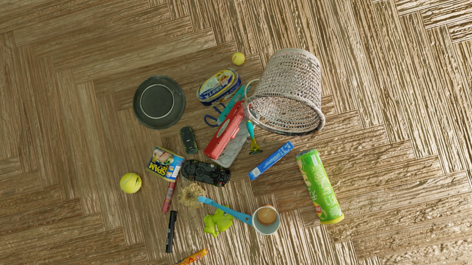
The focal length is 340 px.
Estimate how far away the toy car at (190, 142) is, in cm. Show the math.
Edge pixels: (184, 126), (193, 154)
Real span across the view ≈ 9.1 cm
Apparent span = √((193 − 184)² + (154 − 126)²) = 29 px
Distance = focal length × real span ÷ apparent span = 340 × 9.1 ÷ 29 = 106.7 cm
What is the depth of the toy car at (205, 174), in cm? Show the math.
Edge pixels: (181, 167), (230, 178)
Real span across the view ≈ 15.5 cm
Apparent span = √((230 − 181)² + (178 − 167)²) = 50 px
Distance = focal length × real span ÷ apparent span = 340 × 15.5 ÷ 50 = 105.4 cm
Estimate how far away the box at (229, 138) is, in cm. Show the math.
Edge pixels: (243, 100), (207, 156)
Real span across the view ≈ 20.3 cm
Apparent span = √((243 − 207)² + (156 − 100)²) = 67 px
Distance = focal length × real span ÷ apparent span = 340 × 20.3 ÷ 67 = 103.0 cm
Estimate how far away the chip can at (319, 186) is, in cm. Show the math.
Edge pixels: (304, 150), (334, 223)
Real span across the view ≈ 23.4 cm
Apparent span = √((334 − 304)² + (223 − 150)²) = 79 px
Distance = focal length × real span ÷ apparent span = 340 × 23.4 ÷ 79 = 100.7 cm
